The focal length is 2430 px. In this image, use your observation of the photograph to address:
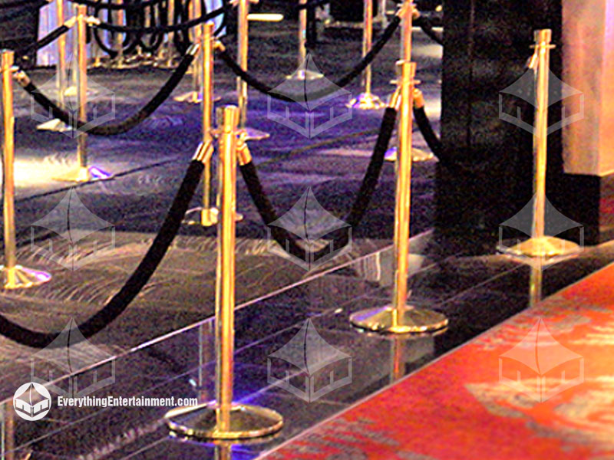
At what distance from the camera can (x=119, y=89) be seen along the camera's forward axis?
21.7 m

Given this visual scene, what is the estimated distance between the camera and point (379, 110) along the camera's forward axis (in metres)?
20.8

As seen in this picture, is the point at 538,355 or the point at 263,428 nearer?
the point at 263,428

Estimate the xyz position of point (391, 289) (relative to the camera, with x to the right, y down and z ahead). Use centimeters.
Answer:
(34, 24, 978)

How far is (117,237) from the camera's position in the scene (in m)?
11.5

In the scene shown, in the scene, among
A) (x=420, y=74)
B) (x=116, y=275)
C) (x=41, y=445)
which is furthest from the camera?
(x=420, y=74)

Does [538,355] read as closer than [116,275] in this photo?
Yes

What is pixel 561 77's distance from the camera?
1215 centimetres

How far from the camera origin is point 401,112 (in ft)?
29.4

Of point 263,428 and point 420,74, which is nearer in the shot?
point 263,428

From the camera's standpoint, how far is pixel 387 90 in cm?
2303

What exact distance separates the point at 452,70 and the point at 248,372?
4636mm

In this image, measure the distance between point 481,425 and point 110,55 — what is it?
18.6m

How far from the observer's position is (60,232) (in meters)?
11.7

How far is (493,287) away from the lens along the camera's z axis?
34.2ft

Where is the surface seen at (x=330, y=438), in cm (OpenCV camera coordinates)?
(7, 60, 695)

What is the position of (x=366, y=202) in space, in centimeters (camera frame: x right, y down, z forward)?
(22, -10, 891)

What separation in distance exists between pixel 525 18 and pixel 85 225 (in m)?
2.44

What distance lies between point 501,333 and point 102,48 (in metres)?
16.6

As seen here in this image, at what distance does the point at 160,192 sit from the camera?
534 inches

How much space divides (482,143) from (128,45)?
14.4 metres

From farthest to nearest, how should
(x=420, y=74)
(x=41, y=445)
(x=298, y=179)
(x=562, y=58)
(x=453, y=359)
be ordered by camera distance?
1. (x=420, y=74)
2. (x=298, y=179)
3. (x=562, y=58)
4. (x=453, y=359)
5. (x=41, y=445)

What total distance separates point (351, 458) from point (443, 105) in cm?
635
